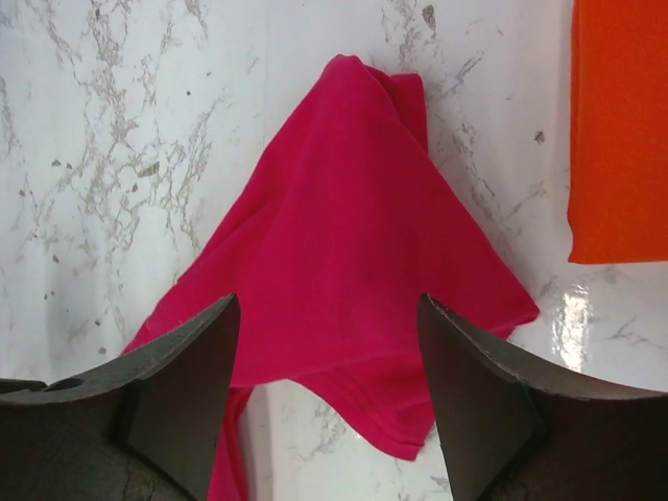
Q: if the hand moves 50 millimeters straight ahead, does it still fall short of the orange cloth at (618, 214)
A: no
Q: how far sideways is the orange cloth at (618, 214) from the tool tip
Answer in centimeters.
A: 11.3 centimeters to the right
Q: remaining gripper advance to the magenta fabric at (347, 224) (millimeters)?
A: 62 millimeters
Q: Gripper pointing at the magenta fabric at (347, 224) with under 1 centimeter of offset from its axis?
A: no
